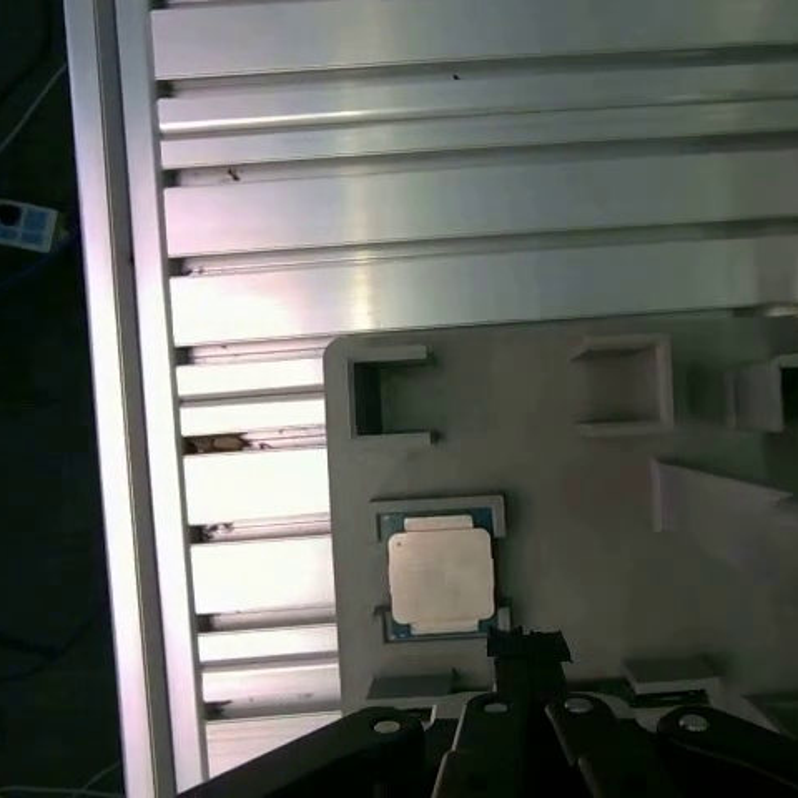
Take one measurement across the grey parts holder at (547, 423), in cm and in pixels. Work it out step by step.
True size ≈ 15.8 cm
Edge pixels: (567, 321), (582, 680)
Size in pixels = √((582 − 567)² + (680 − 321)²) = 359 px
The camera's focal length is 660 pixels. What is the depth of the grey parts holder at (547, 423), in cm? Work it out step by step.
Depth = focal length × true size / size in pixels = 660 × 15.8 / 359 = 29.0 cm
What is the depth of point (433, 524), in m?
0.274
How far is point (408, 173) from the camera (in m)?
0.292
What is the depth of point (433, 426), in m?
0.287
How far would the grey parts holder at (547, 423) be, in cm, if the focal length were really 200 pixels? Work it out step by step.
Depth = focal length × true size / size in pixels = 200 × 15.8 / 359 = 8.8 cm
